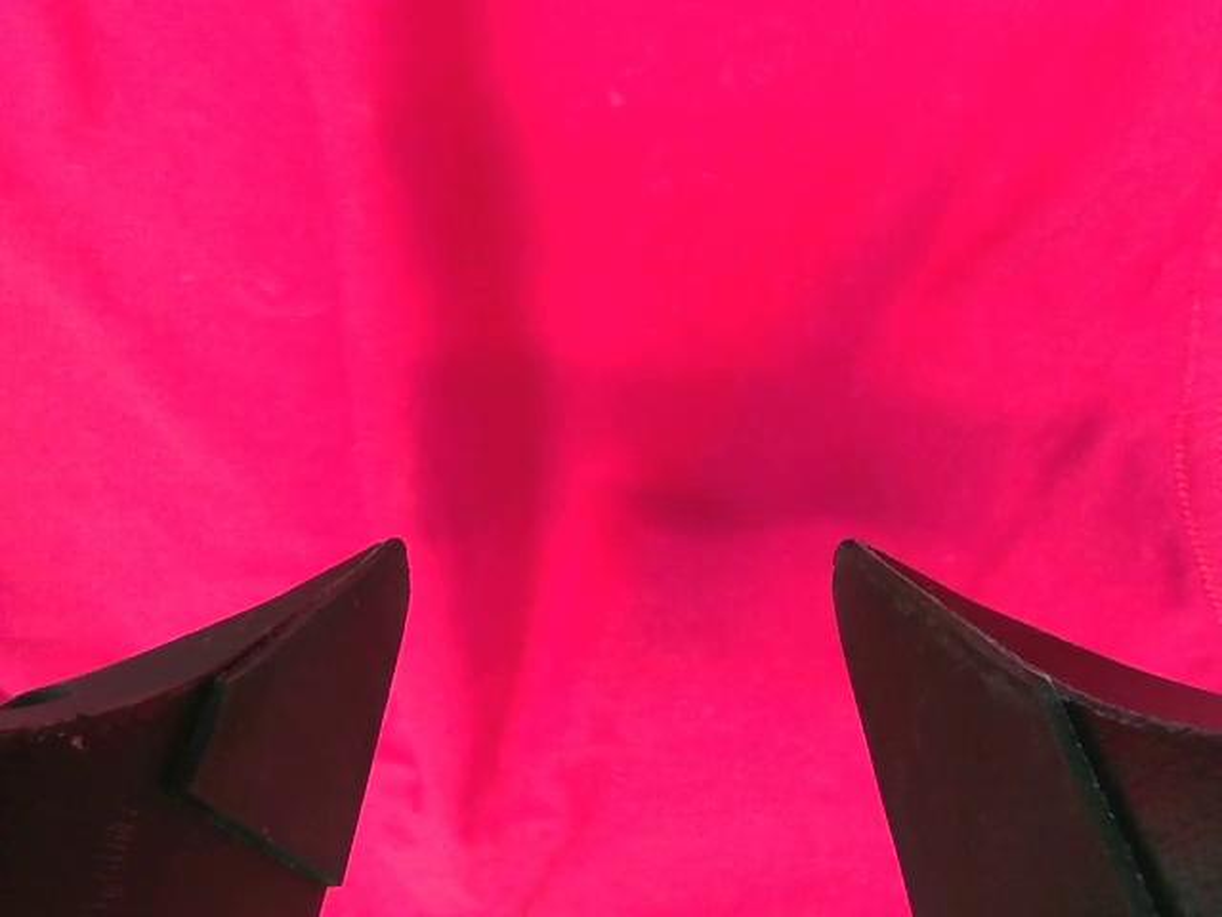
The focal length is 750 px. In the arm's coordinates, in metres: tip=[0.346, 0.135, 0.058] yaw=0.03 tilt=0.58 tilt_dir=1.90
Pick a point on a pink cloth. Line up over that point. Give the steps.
Pink cloth: pixel (625, 304)
Spot straight below the gripper: (654, 486)
Error right in the image ≈ -0.008 m
Error up in the image ≈ 0.045 m
Image right, in the arm's axes = (cos(yaw), sin(yaw)) = (cos(0.03), sin(0.03)) = (1.000, 0.030)
Image up, in the arm's axes = (-sin(yaw), cos(yaw)) = (-0.030, 1.000)
Move = error right · image right + error up · image up = -0.008 · (1.000, 0.030) + 0.045 · (-0.030, 1.000) = (-0.009, 0.045) m
Target = tip + move = (0.346, 0.135) + (-0.009, 0.045) = (0.337, 0.180) m
Distance to move = √((-0.009)² + 0.045²) = 0.046 m
Lined up already (within 0.02 m)? 0.046 ≥ 0.02, so no
